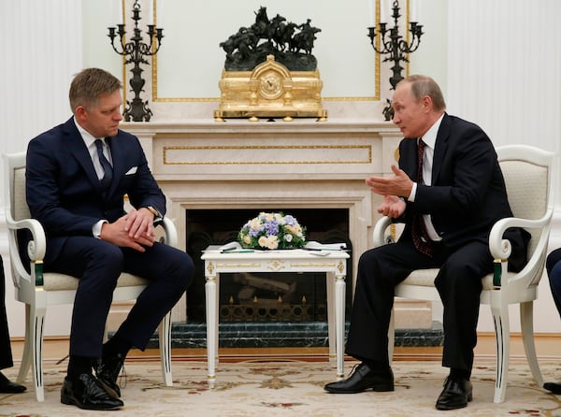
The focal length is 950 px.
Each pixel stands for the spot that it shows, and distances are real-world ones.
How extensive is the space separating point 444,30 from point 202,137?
164 cm

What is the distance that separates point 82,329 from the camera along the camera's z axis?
12.0 feet

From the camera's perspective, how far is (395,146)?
562 centimetres

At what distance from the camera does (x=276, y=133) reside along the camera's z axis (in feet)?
18.5

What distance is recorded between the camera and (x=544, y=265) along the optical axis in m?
4.42

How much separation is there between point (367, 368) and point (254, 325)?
1.80m

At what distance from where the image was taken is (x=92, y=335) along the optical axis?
365 cm

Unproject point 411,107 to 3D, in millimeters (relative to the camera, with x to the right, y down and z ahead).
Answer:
(558, -431, 4027)

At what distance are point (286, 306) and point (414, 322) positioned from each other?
2.68 feet

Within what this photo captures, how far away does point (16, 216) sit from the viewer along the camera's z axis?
421cm

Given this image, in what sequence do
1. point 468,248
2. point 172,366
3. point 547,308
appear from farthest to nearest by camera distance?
point 547,308
point 172,366
point 468,248

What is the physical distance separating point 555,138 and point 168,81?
240 cm

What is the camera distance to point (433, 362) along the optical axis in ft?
15.9

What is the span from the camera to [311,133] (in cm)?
563

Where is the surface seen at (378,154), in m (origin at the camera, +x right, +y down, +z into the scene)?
(0.58, -0.32, 5.67)

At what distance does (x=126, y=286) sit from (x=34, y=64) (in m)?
2.34

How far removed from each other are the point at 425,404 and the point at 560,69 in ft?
9.38

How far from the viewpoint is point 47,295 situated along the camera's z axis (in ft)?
12.5

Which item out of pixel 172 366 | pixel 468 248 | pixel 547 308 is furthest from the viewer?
pixel 547 308

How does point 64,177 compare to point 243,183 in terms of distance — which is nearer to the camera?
point 64,177

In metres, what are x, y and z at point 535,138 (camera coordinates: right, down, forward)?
(1.55, -0.42, 5.79)

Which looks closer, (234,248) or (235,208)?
(234,248)

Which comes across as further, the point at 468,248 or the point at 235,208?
the point at 235,208
